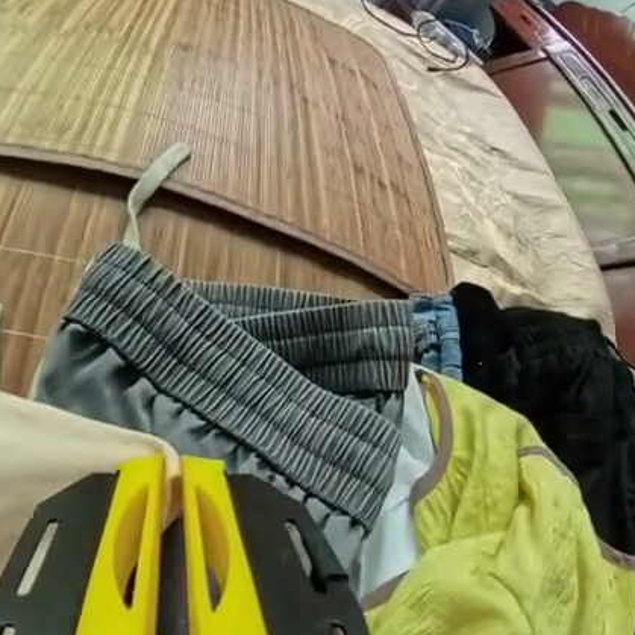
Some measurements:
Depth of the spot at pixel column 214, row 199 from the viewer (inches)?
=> About 13.1 inches from the camera.
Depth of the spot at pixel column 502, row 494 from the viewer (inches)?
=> About 9.9 inches from the camera.
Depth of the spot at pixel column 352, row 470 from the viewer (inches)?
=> About 7.8 inches from the camera.
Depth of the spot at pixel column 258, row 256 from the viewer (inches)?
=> About 13.0 inches from the camera.
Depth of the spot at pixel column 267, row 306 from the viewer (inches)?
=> About 10.6 inches from the camera.
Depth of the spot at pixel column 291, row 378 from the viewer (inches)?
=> About 8.6 inches from the camera.
